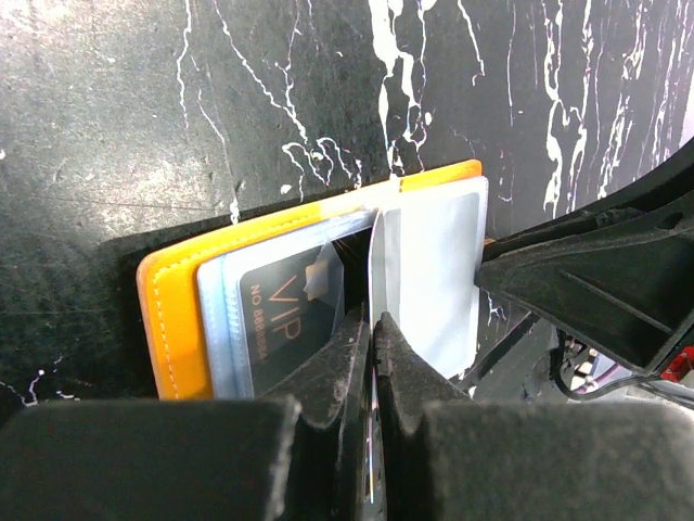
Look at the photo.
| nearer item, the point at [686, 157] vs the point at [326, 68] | The point at [326, 68]. |
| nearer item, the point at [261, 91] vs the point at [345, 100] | The point at [261, 91]. |
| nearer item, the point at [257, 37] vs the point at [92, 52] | The point at [92, 52]. |
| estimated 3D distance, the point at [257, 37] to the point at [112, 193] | 0.054 m. |
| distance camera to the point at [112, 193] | 0.107 m. |
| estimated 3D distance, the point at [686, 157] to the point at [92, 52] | 0.204 m. |
